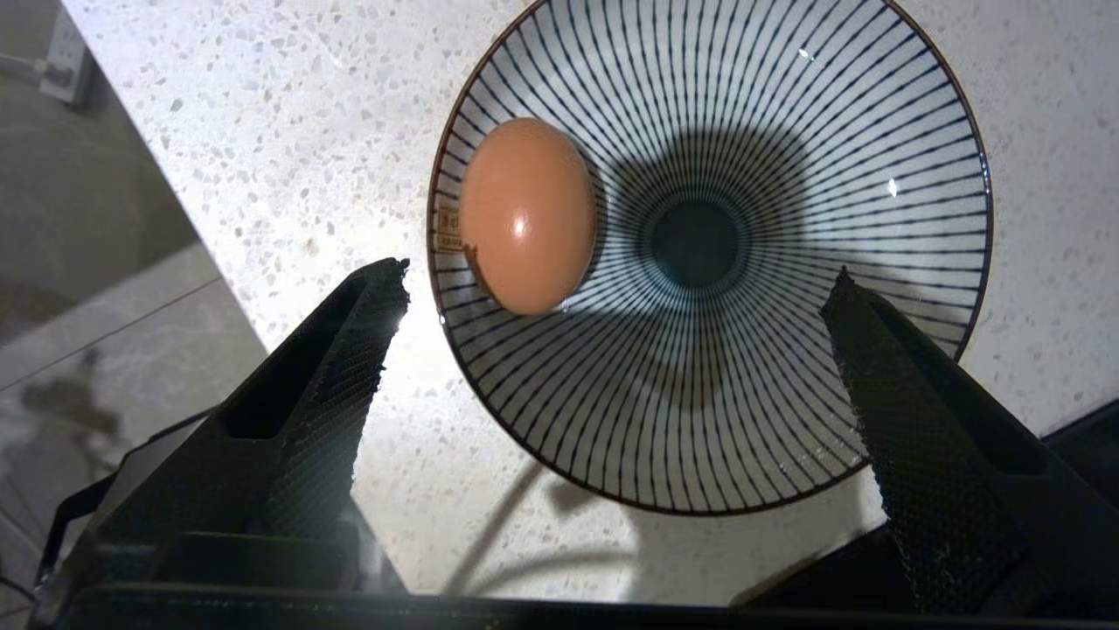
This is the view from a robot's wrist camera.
How wide does the egg seen at x=528, y=214 measure? (Unit: centimeters) A rough figure will do. Say it as you would aloud.
Four centimetres
How far into the scene is the egg seen at x=528, y=214, counting from the camera? (Unit: centimeters) A rough figure will do. Say it as you would aloud.
Fourteen centimetres
I'd like the real length of the egg seen at x=528, y=214, please. (Unit: centimeters) A rough figure will do. Say it as you would aloud.
Five centimetres
